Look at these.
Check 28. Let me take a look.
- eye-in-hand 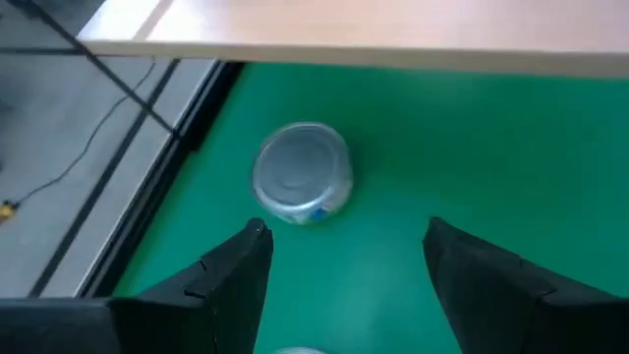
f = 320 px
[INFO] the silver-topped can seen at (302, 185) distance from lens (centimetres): 26
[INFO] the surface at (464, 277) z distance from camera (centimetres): 8
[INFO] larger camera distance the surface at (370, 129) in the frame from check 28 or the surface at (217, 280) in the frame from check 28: surface at (370, 129) in the frame from check 28
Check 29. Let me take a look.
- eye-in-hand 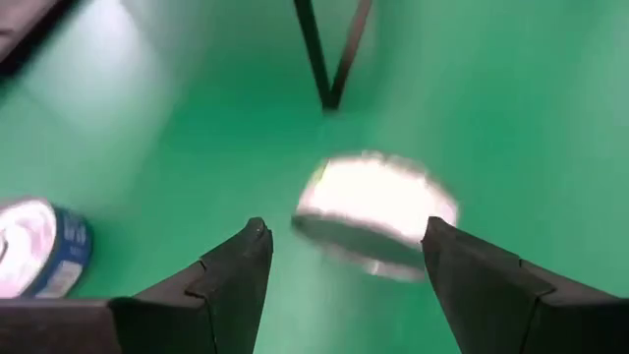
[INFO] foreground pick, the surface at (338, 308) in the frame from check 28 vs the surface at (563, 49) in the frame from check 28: surface at (563, 49) in the frame from check 28
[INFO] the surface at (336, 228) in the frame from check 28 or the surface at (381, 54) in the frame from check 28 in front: surface at (381, 54) in the frame from check 28
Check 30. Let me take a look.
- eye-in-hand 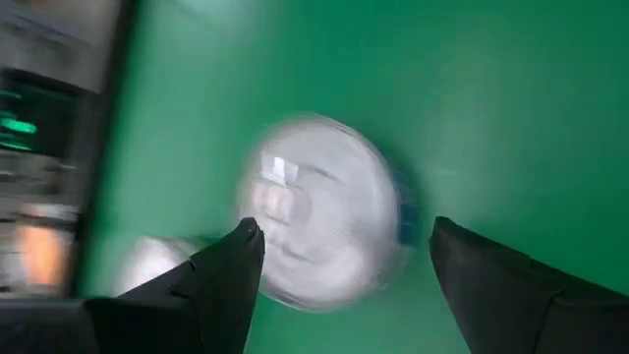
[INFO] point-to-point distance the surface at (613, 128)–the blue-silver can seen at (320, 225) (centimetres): 12
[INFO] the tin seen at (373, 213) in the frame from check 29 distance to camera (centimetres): 14
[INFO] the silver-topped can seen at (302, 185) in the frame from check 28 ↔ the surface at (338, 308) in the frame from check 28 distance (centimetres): 10
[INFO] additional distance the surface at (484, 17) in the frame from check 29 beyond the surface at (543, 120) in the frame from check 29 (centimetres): 6
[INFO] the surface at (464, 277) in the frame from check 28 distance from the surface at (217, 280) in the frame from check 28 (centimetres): 6
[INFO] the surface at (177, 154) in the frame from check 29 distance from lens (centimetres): 28
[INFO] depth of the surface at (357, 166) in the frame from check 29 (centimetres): 15
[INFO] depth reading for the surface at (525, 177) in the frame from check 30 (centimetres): 13
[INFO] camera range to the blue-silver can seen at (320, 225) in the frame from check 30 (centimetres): 15
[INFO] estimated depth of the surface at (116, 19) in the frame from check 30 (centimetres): 32
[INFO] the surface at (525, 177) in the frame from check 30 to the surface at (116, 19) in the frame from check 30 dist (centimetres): 38
